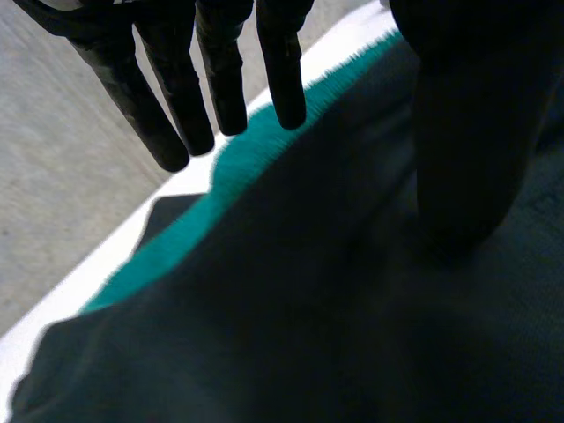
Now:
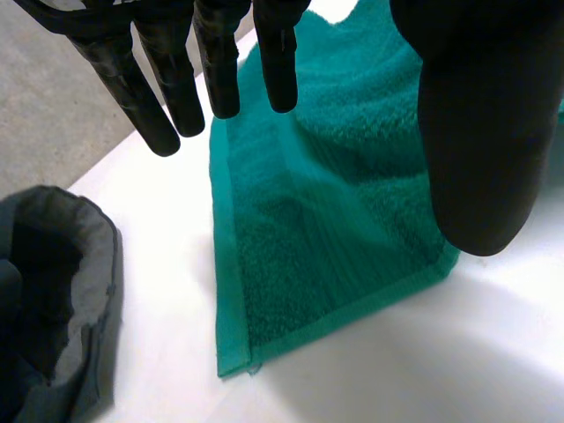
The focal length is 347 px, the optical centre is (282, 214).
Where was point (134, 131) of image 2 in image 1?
[147, 201]
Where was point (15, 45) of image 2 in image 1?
[31, 125]
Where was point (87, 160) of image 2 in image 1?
[98, 235]
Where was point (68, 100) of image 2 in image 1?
[80, 175]
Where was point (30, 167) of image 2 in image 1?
[38, 247]
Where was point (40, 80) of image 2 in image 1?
[53, 157]
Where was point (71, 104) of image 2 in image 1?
[83, 178]
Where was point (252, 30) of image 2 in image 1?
[257, 98]
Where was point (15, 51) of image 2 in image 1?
[30, 130]
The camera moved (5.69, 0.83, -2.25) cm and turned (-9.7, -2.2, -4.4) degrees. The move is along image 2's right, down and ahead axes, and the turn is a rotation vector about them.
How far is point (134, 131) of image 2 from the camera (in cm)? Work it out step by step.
Same point in image 1: (147, 201)
Lens distortion: small
Corrected for the turn = (147, 201) rotated by (9.7, 2.2, 4.4) degrees = (163, 132)
Parallax in x = 163 - 134 = 29 px
Pixels from centre = 163 - 282 = -119 px
Depth = (focal length × move right - pixels from centre × move ahead) / parallax = (347 × 5.69 - (-119) × (-2.25)) / 29 = (1974.43 - 267.75) / 29 = 1706.68 / 29 = 58.9 cm
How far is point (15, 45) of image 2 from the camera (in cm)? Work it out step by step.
Same point in image 1: (31, 125)
Lens distortion: small
Corrected for the turn = (31, 125) rotated by (9.7, 2.2, 4.4) degrees = (45, 43)
Parallax in x = 45 - 15 = 30 px
Pixels from centre = 45 - 282 = -237 px
Depth = (focal length × move right - pixels from centre × move ahead) / parallax = (347 × 5.69 - (-237) × (-2.25)) / 30 = (1974.43 - 533.25) / 30 = 1441.18 / 30 = 48.0 cm
